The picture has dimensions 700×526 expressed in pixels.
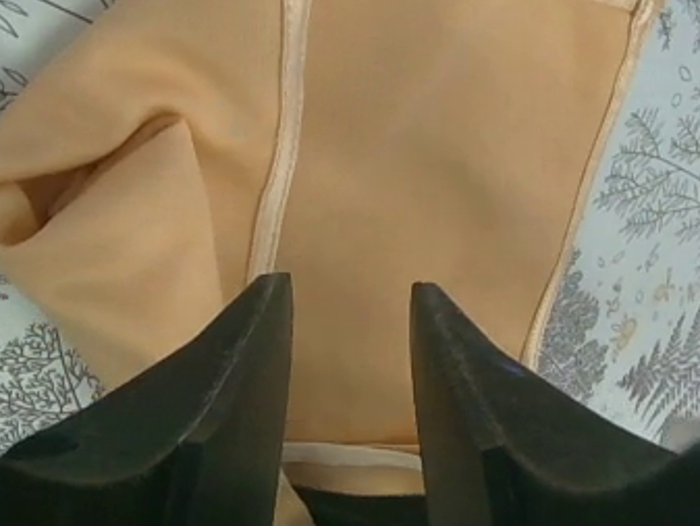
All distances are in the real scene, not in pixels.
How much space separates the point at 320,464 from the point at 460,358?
0.198 meters

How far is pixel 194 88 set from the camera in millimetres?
188

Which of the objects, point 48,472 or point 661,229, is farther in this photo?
point 661,229

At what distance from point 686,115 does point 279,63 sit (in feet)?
0.695

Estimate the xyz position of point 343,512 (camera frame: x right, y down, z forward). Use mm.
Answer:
(-2, 77, 259)

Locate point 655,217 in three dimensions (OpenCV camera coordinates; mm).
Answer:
(137, -21, 364)

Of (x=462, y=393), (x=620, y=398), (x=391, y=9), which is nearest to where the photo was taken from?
(x=462, y=393)

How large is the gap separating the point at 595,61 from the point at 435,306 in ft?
0.629

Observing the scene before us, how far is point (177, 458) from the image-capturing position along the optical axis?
0.235ft

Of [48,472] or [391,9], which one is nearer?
[48,472]

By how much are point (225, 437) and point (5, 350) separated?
14.4 centimetres

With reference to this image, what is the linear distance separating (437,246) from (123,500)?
0.782 feet

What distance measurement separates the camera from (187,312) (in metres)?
0.202

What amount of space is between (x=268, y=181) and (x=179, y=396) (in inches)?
5.37

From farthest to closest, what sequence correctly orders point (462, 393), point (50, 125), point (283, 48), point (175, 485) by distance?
point (283, 48)
point (50, 125)
point (462, 393)
point (175, 485)

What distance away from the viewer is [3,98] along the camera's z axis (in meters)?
0.177

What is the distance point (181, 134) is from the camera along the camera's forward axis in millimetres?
187

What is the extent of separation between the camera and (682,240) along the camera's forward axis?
38.9 cm

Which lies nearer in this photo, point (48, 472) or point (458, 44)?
point (48, 472)

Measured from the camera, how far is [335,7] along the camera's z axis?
0.212 metres

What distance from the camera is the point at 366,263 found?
0.870 ft

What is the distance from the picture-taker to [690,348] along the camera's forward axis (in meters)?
0.449

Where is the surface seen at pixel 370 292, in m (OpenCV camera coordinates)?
(0.007, 0.009, 0.273)
